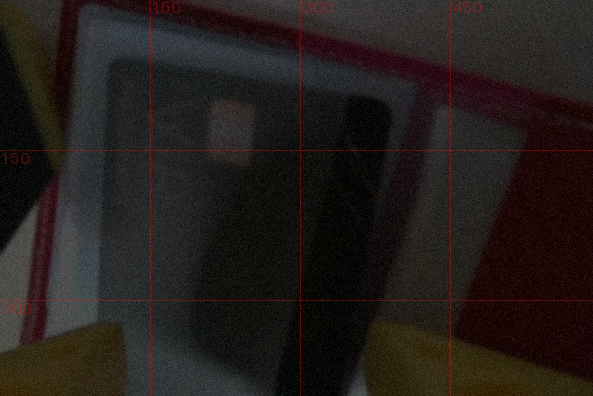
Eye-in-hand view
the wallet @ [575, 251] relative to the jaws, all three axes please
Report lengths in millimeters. 52 right, 23 up and 2 back
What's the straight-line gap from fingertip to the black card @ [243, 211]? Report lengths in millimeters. 26
